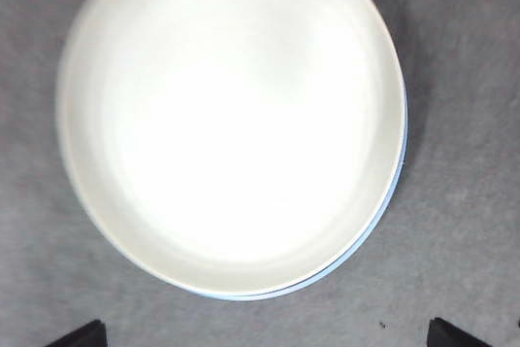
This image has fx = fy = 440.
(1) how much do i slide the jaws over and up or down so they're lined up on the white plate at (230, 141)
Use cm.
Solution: 2.4 cm to the left and 2.3 cm up.
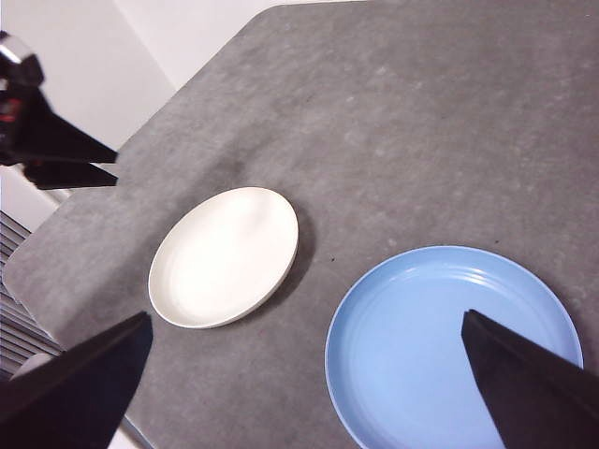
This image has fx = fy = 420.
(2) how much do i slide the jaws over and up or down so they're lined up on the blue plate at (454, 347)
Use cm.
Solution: 12.5 cm to the right and 15.8 cm down.
